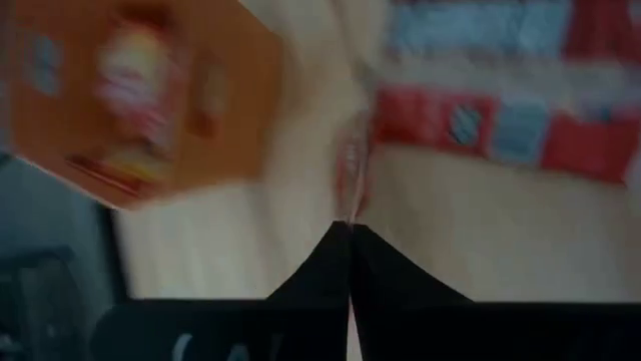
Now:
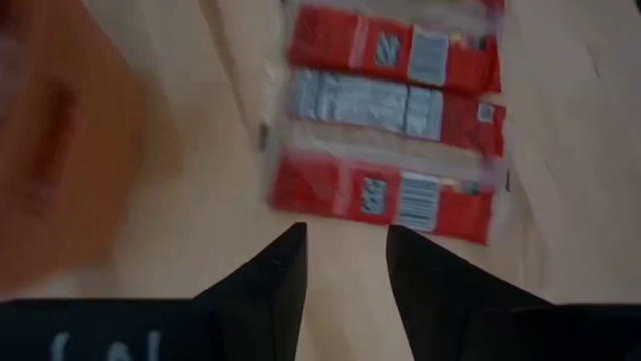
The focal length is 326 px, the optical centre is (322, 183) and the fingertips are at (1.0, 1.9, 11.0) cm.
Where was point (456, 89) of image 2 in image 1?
out of view
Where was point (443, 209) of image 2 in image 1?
[552, 140]
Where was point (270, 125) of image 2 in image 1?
[371, 65]
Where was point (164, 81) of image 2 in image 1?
[294, 37]
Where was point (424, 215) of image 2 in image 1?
[525, 148]
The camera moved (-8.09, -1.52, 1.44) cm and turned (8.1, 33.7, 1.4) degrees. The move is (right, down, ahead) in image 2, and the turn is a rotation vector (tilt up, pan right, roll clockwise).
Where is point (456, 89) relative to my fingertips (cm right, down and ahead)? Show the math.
Match in image 1: out of view, so can't triangulate
Depth ≈ 24.3 cm
Right of the camera = (x − centre x) × depth / focal length = (456 − 322) × 24.3 / 326 = 10.0 cm
Down from the camera = (y − centre y) × depth / focal length = (89 − 183) × 24.3 / 326 = -7.0 cm
Offset = (right, down, depth) − fingertips = (10.0, -7.0, 24.3) − (1.0, 1.9, 11.0) = (9.0, -8.9, 13.3) cm
Would the fingertips close on that exact spot? no
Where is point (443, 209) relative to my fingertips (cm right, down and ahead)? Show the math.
Match in image 1: (552, 140)
Lens distortion: small
Without the rotation = (552, 140) rotated by (-8.1, -33.7, -1.4) degrees = (329, 189)
Disparity in x = 329 − 443 = -114 px
Pixels from centre = 329 − 322 = 7 px
Depth = (focal length × move right − pixels from centre × move ahead) / disparity = (326 × (-8.09) − 7 × 1.44) / (-114) = (-2637.34 − 10.08) / (-114) = -2647.42 / (-114) = 23.2 cm
Right of the camera = (x − centre x) × depth / focal length = (443 − 322) × 23.2 / 326 = 8.6 cm
Down from the camera = (y − centre y) × depth / focal length = (209 − 183) × 23.2 / 326 = 1.9 cm
Offset = (right, down, depth) − fingertips = (8.6, 1.9, 23.2) − (1.0, 1.9, 11.0) = (7.6, 0.0, 12.2) cm
Would the fingertips close on that exact spot? no
